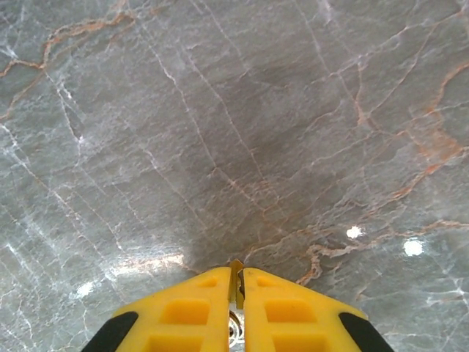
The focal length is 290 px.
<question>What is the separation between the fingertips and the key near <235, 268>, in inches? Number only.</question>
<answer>0.2</answer>
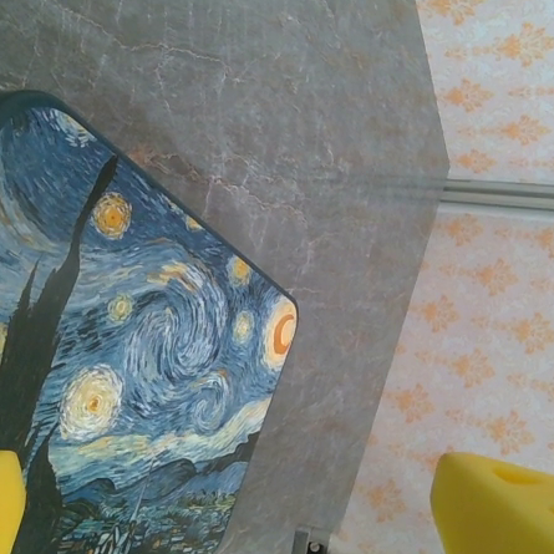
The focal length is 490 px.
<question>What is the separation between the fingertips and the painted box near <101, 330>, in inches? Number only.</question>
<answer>2.5</answer>
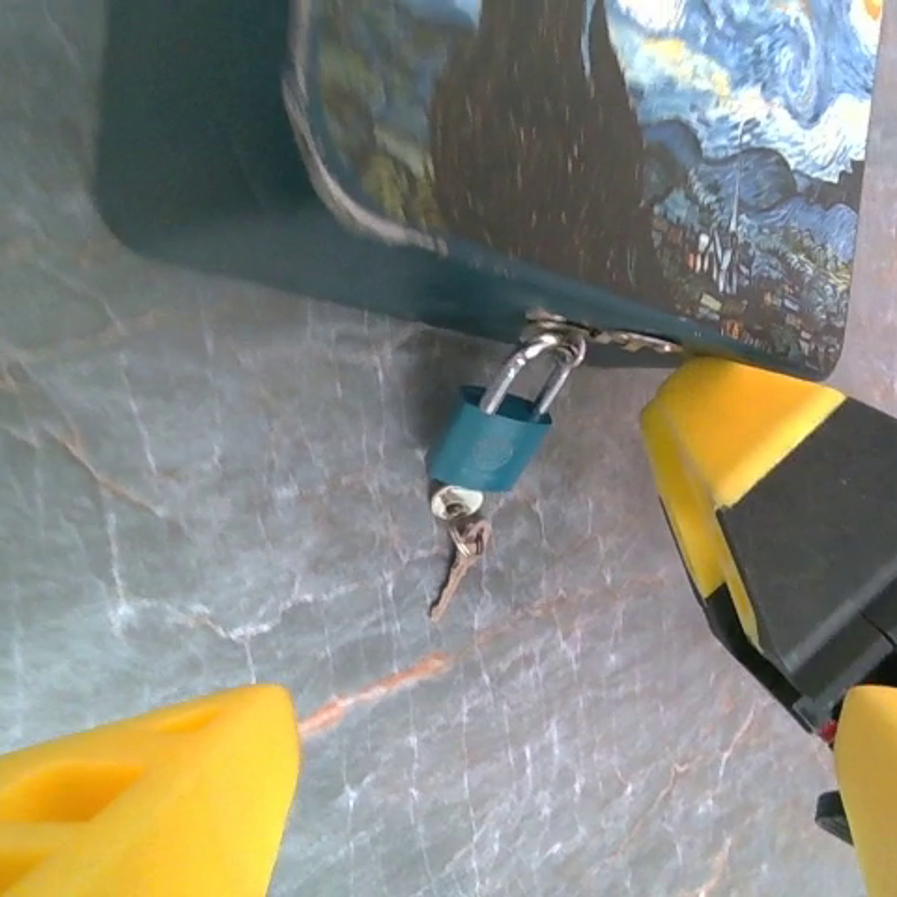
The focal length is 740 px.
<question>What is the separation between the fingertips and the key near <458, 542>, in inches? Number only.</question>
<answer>4.6</answer>
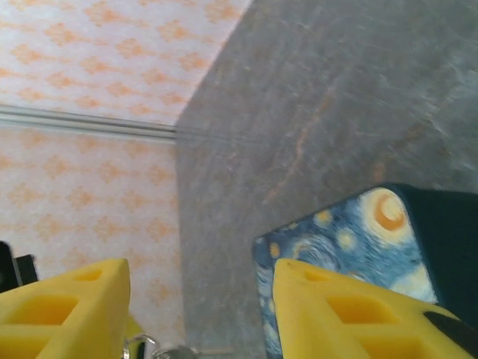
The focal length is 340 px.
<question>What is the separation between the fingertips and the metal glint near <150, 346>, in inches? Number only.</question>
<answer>3.1</answer>
